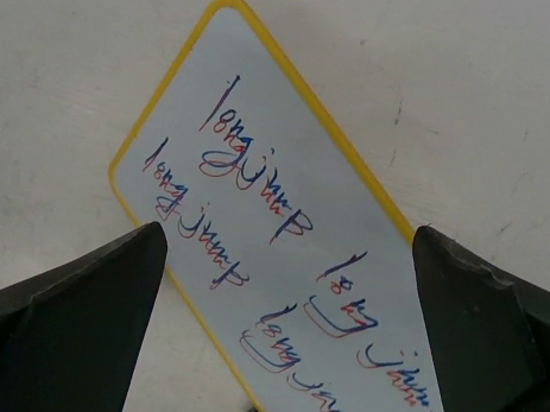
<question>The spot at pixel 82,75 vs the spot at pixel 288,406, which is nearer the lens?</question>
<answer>the spot at pixel 288,406</answer>
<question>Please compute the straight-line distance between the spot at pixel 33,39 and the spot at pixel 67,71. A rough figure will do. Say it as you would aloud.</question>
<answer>forty-five millimetres</answer>
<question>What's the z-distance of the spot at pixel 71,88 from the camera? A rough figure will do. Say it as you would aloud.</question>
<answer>four hundred twenty-four millimetres</answer>
